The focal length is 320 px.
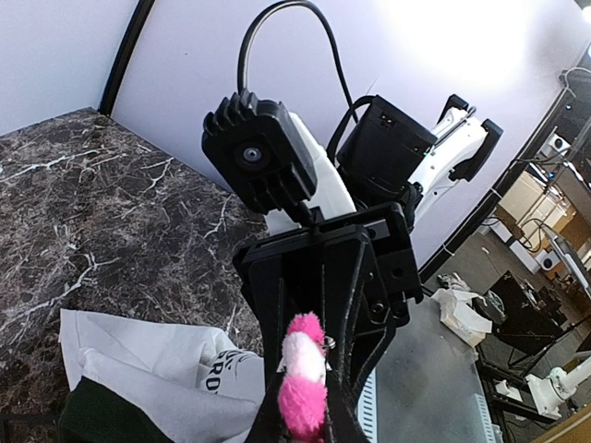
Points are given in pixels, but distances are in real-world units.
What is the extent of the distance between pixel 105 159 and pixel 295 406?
2.187 feet

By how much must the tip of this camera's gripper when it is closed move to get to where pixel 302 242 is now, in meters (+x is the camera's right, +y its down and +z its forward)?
(0.003, -0.042, 0.071)

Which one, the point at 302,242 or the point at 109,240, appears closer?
the point at 302,242

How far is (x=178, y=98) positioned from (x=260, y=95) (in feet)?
0.72

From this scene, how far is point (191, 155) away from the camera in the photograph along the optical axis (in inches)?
31.48

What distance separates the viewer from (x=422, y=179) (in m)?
0.32

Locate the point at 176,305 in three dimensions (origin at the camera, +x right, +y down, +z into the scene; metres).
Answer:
(-0.166, 0.123, 0.427)

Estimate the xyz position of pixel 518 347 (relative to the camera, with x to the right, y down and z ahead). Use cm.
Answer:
(261.5, 147.2, 279.7)

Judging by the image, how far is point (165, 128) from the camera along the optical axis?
0.78 m

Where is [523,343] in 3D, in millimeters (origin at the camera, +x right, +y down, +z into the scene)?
(2640, 1414, 2752)

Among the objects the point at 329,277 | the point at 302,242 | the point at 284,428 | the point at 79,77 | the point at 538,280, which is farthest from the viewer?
the point at 538,280

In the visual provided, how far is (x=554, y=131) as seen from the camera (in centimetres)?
57.6

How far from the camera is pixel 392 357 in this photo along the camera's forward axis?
0.58 meters

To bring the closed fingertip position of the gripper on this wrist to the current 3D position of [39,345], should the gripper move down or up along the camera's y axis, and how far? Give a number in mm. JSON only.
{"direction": "down", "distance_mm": 89}

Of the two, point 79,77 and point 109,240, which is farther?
point 79,77

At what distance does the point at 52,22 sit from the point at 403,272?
0.71m

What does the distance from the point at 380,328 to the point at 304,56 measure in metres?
0.65

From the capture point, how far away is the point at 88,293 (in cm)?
35.3

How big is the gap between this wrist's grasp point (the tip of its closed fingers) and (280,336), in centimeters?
3.5

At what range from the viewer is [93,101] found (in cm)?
69.9

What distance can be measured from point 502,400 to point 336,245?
2.720 feet

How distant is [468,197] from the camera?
715 millimetres

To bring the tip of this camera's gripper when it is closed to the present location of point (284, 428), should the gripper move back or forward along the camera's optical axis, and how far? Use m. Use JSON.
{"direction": "back", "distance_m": 0.028}

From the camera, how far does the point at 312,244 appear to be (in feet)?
0.51

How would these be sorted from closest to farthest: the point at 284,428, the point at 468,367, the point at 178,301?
the point at 284,428 < the point at 178,301 < the point at 468,367

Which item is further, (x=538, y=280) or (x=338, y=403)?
(x=538, y=280)

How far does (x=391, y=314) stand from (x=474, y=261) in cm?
441.7
